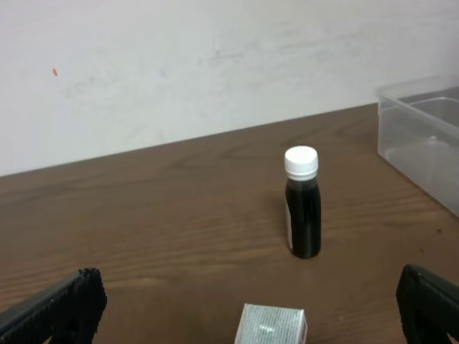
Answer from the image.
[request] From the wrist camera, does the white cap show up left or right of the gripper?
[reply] Easy: right.
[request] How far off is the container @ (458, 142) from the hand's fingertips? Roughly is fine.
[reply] I'd put it at 31 cm.
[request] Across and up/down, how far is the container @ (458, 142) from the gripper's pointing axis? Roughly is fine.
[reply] It's 22 cm to the right and 4 cm down in the gripper's frame.
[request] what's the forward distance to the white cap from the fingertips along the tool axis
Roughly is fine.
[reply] Close to 19 cm.
